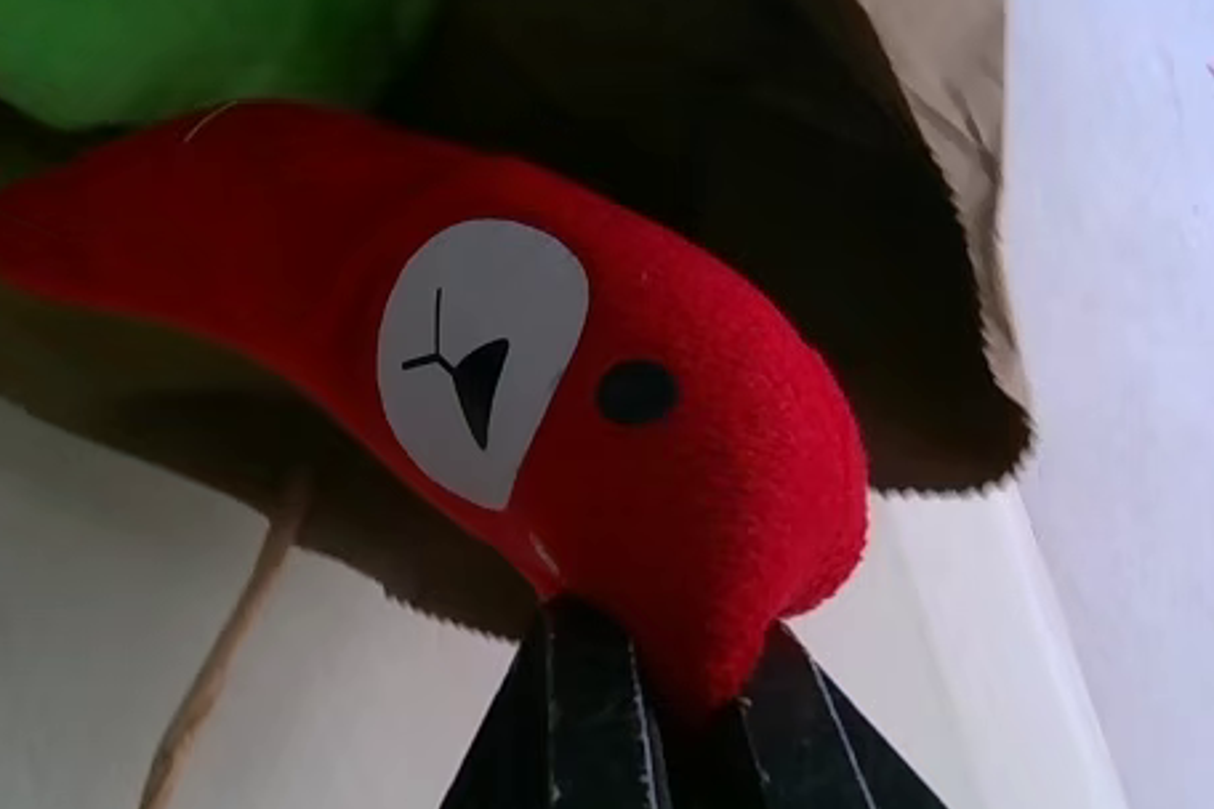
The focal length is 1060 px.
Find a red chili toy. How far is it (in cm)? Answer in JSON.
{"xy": [528, 373], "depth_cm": 9.4}
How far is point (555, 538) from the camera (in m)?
0.089
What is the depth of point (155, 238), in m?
0.126
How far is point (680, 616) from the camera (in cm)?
7.9
